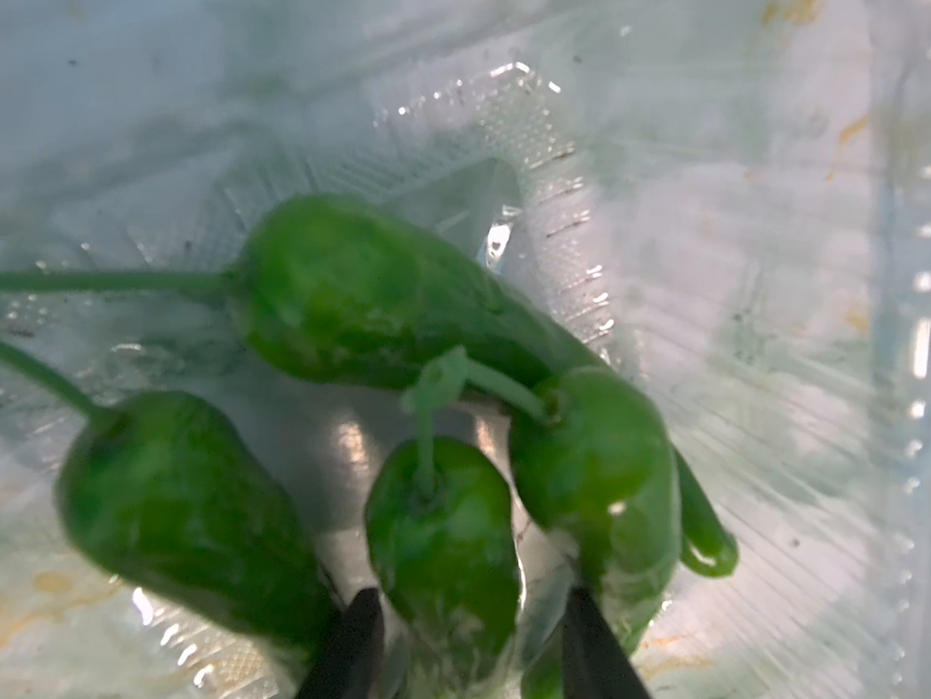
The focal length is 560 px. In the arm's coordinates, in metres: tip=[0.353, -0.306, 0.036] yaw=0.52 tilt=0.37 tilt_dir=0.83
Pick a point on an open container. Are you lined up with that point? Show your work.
Open container: at (759, 249)
Going straight down, the gripper lands at: (458, 621)
Offset right in the image ≈ 0.074 m
Offset up in the image ≈ 0.050 m
Image right, in the arm's axes = (cos(yaw), sin(yaw)) = (cos(0.52), sin(0.52)) = (0.868, 0.497)
Image up, in the arm's axes = (-sin(yaw), cos(yaw)) = (-0.497, 0.868)
Move = offset right × image right + offset up × image up = 0.074 × (0.868, 0.497) + 0.050 × (-0.497, 0.868) = (0.039, 0.080) m
New position = tip + move = (0.353, -0.306) + (0.039, 0.080) = (0.392, -0.226) m
Length of the move = √(0.039² + 0.080²) = 0.089 m
Lined up (within 0.02 m)? 0.089 ≥ 0.02, so no
